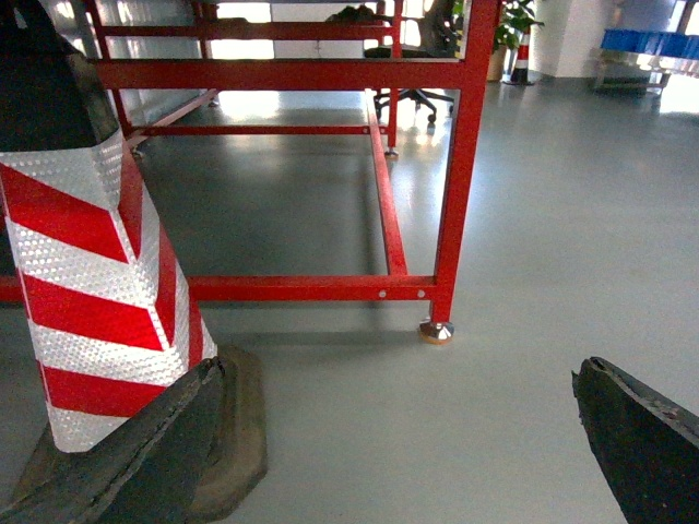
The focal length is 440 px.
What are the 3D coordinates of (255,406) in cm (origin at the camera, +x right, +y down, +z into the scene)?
(-18.4, 24.4, 78.2)

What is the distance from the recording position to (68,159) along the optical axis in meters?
0.470

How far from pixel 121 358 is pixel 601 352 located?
924 millimetres

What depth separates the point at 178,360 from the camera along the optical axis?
1.997 feet

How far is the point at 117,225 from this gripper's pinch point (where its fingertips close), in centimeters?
50.6

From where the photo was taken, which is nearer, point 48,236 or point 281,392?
point 48,236

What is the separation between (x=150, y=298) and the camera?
0.558 metres

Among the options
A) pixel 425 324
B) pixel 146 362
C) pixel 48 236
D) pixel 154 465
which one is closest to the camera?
pixel 154 465

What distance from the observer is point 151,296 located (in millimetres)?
559

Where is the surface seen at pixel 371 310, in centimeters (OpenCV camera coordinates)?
(3.5, 9.7, 106.9)

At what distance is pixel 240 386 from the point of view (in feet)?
2.681

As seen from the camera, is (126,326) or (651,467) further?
(126,326)

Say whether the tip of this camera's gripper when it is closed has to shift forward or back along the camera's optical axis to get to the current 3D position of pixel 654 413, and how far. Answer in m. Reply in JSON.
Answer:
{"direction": "back", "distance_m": 0.022}

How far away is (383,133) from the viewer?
7.023 feet

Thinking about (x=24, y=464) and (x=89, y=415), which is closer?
(x=89, y=415)

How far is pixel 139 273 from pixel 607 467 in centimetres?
55.7

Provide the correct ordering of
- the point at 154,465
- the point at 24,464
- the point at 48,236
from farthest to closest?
the point at 24,464, the point at 48,236, the point at 154,465

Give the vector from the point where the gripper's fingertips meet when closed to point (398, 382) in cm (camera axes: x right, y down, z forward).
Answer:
(7.2, 20.1, 77.1)

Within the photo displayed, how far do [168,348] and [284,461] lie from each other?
10.97 inches

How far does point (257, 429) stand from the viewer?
0.742 m

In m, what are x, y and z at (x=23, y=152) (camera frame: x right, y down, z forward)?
(-0.352, -0.125, 0.458)

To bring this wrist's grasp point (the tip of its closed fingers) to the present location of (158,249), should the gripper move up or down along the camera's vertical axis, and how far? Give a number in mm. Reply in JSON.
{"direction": "up", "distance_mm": 53}

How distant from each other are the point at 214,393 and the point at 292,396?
0.778 metres

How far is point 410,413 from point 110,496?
31.28 inches

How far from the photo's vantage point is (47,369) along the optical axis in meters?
0.560

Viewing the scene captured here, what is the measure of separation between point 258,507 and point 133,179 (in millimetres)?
502

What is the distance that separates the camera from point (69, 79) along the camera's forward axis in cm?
45.1
